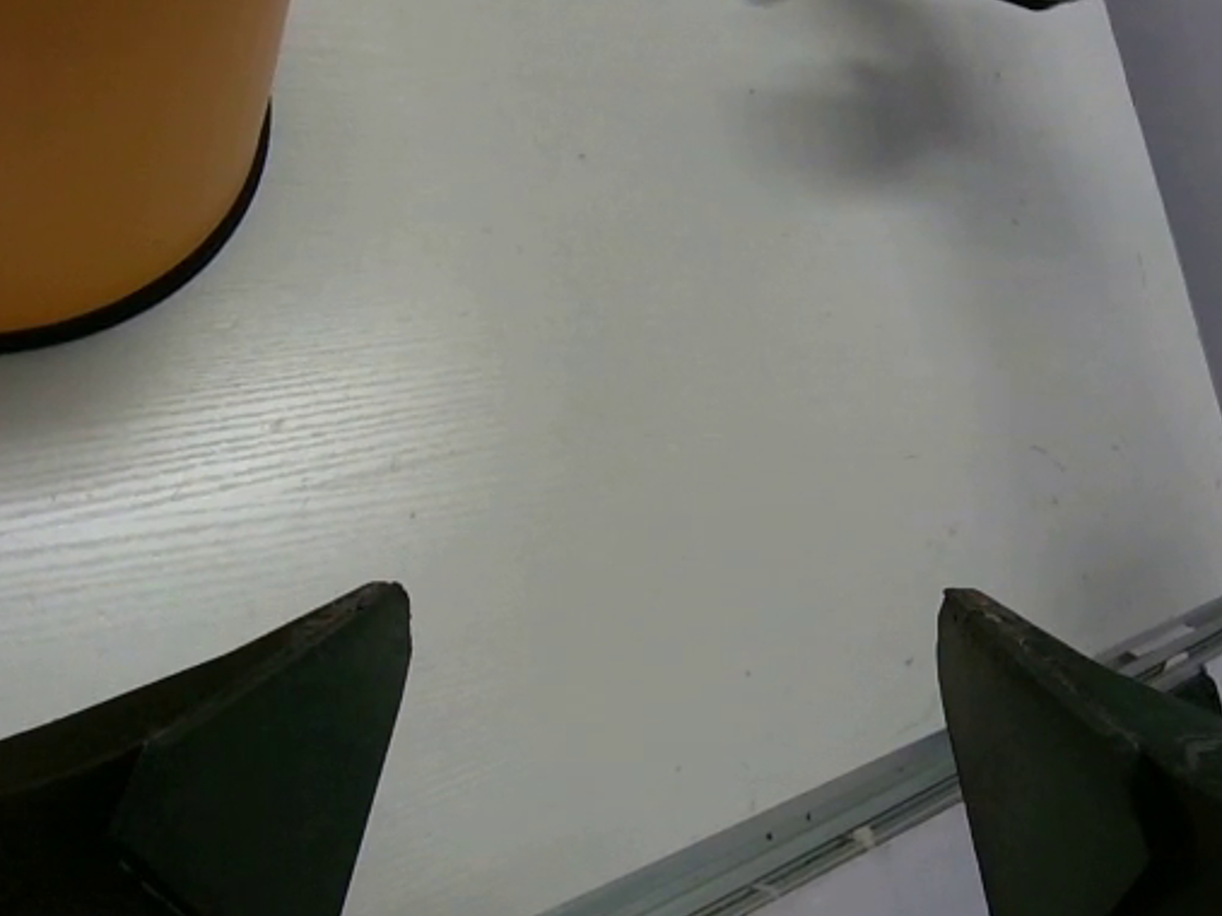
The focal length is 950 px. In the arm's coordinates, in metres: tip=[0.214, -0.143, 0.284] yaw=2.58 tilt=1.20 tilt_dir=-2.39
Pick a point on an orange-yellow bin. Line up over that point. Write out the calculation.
Orange-yellow bin: pixel (112, 34)
Spot straight below the gripper: (312, 680)
Error right in the picture ≈ -0.091 m
Error up in the picture ≈ 0.132 m
Picture right, in the arm's axes = (cos(yaw), sin(yaw)) = (cos(2.58), sin(2.58)) = (-0.846, 0.533)
Picture up, in the arm's axes = (-sin(yaw), cos(yaw)) = (-0.533, -0.846)
Move = error right × picture right + error up × picture up = -0.091 × (-0.846, 0.533) + 0.132 × (-0.533, -0.846) = (0.007, -0.160) m
Goal = tip + move = (0.214, -0.143) + (0.007, -0.160) = (0.221, -0.303) m
Distance to move = √(0.007² + (-0.160)²) = 0.160 m
Lined up already (within 0.02 m)? 0.160 ≥ 0.02, so no
